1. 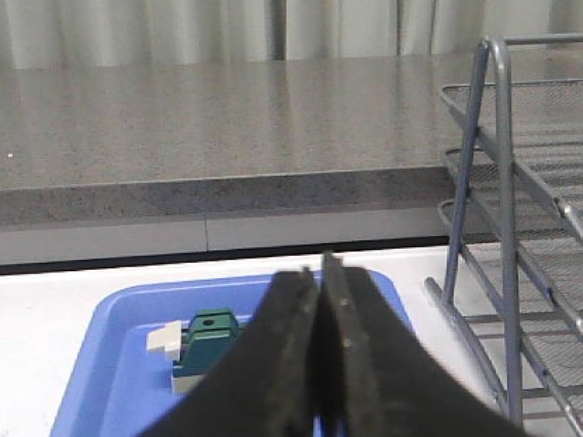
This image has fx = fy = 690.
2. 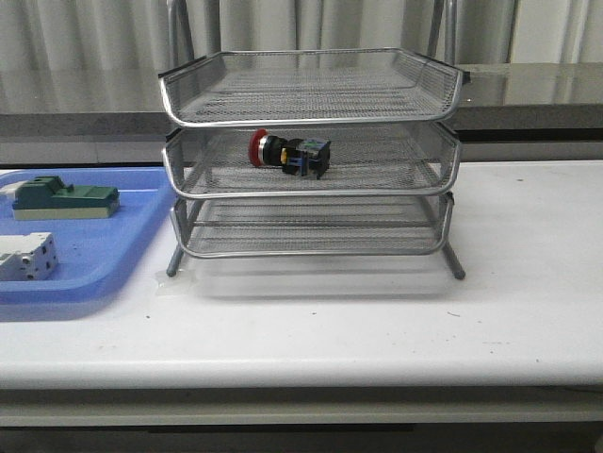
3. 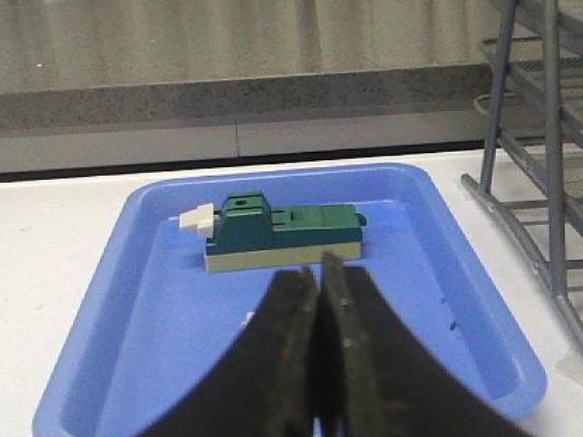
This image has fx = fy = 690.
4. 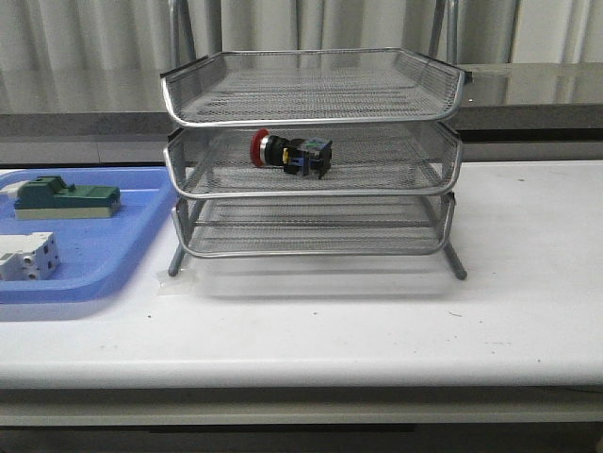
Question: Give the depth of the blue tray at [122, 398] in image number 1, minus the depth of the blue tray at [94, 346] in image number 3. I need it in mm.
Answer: 119 millimetres

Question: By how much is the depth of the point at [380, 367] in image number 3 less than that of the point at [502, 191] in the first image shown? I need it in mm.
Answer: 358 millimetres

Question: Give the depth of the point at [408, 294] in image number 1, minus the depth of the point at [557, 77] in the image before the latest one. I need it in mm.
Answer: 254 millimetres

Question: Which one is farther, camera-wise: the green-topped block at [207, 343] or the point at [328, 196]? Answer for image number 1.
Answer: the point at [328, 196]

